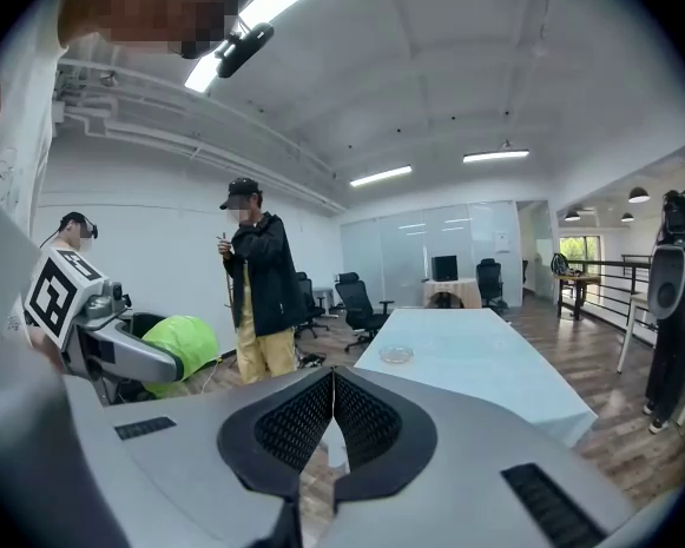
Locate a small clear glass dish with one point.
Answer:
[396,354]

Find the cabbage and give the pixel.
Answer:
(180, 343)

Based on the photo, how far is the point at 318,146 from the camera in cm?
318.5

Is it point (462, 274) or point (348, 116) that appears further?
point (462, 274)

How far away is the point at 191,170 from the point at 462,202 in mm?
5074

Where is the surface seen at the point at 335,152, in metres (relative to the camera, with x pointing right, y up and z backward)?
(-0.147, 2.633, -3.422)

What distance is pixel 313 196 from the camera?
337.2 cm

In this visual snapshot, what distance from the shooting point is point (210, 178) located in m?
2.07

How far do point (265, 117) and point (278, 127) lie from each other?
1.067 ft

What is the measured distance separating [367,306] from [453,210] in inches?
119.93

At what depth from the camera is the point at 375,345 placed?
2.989ft

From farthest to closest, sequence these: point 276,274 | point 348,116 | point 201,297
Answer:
point 348,116
point 201,297
point 276,274

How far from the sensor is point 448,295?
3377 millimetres

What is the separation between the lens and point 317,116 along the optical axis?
7.812 feet

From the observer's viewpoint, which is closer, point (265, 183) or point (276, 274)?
point (276, 274)

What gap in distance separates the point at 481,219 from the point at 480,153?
1.55m

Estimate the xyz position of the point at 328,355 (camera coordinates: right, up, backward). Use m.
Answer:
(-0.190, -1.106, -2.284)

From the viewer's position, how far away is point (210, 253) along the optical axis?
2122 millimetres

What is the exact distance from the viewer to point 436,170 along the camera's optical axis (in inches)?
141.79
